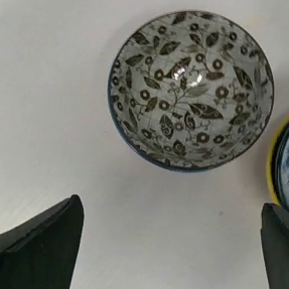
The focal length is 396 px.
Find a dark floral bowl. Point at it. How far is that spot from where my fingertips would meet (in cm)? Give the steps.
Where the fingertips would meet: at (171, 210), depth ≈ 14.9 cm
Dark floral bowl: at (190, 91), depth ≈ 32.9 cm
Ahead = object depth - fingertip depth = 32.9 - 14.9 = 18.0 cm
Right of the fingertips ≈ 0.9 cm
Down from the fingertips ≈ -7.8 cm
Total distance = √(ahead² + right² + down²) = √(18.0² + 0.9² + (-7.8)²) = 19.6 cm
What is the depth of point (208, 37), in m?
0.305
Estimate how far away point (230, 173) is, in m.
0.355
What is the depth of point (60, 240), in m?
0.125
